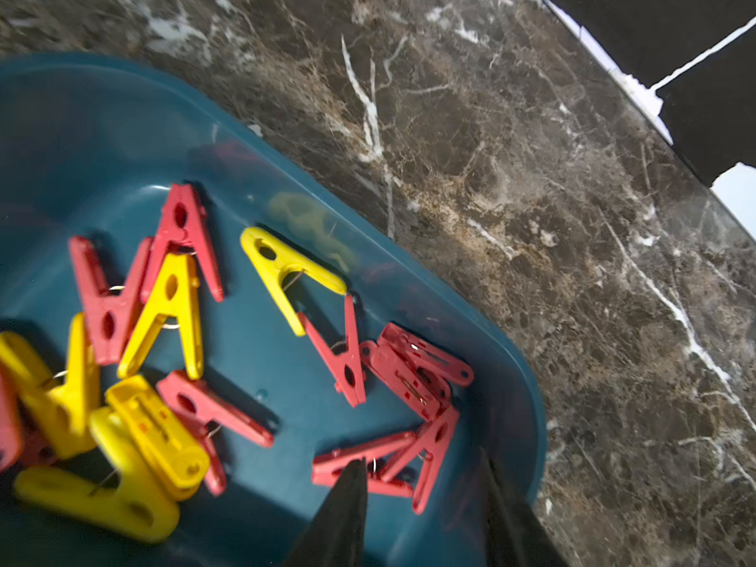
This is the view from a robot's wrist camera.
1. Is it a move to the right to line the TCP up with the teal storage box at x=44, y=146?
no
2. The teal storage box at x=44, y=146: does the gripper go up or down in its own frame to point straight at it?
up
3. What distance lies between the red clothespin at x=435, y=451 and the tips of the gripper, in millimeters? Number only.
93
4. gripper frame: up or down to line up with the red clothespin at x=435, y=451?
down
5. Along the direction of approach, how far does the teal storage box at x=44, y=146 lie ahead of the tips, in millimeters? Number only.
65
